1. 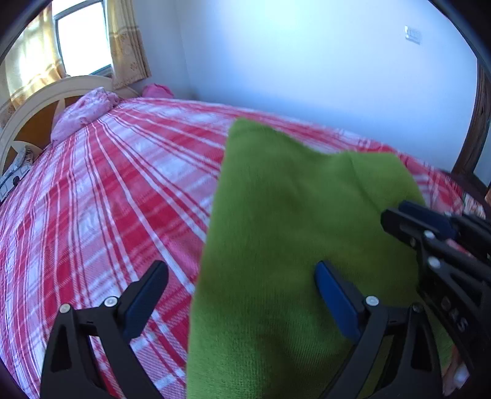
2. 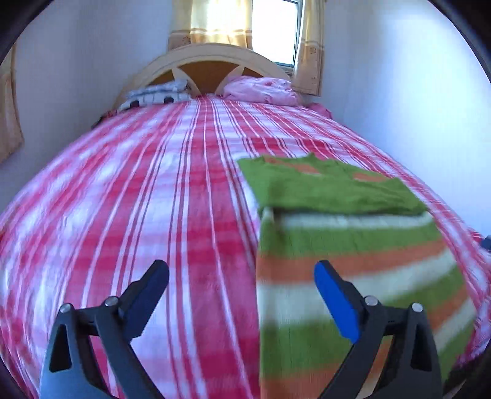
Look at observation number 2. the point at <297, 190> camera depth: 29 centimetres.
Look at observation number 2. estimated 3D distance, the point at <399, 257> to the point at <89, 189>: 57 centimetres.
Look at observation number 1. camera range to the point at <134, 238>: 19 centimetres.
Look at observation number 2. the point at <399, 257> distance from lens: 19 centimetres.
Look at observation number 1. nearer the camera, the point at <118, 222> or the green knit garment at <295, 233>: The green knit garment at <295, 233>.
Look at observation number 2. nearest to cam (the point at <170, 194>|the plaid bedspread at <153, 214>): The plaid bedspread at <153, 214>.
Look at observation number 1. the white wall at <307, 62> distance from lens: 86 centimetres.
